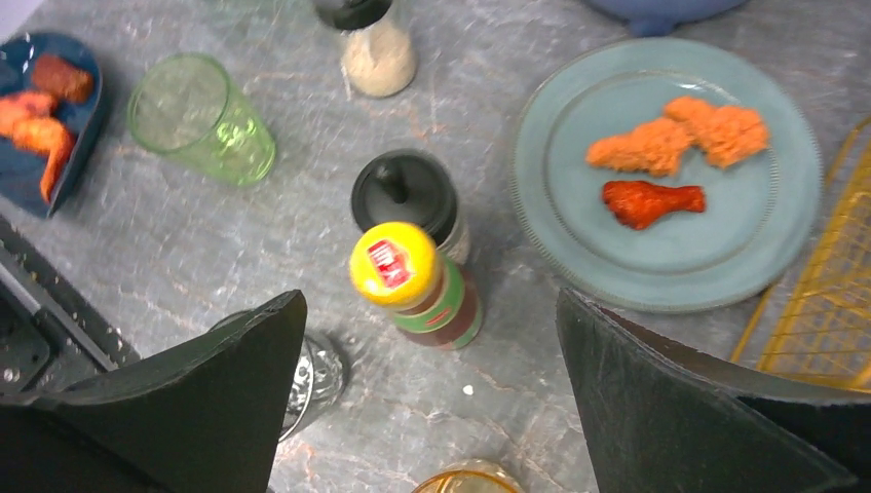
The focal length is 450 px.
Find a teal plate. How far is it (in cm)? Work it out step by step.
Location: (693, 264)
Edges: (515, 148), (817, 203)
Apparent size = √((817 − 515)² + (203 − 148)²) = 307 px
Actual size ≈ 21.3 cm
Distance = focal length × actual size ÷ apparent size = 450 × 21.3 ÷ 307 = 31.2 cm
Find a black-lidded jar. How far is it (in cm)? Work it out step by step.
Location: (404, 190)
Edges: (356, 179), (462, 214)
Apparent size = √((462 − 356)² + (214 − 179)²) = 112 px
Actual size ≈ 6.6 cm
Distance = focal length × actual size ÷ apparent size = 450 × 6.6 ÷ 112 = 26.5 cm
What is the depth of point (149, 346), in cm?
37.7
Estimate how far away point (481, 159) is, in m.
0.374
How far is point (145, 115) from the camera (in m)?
0.339
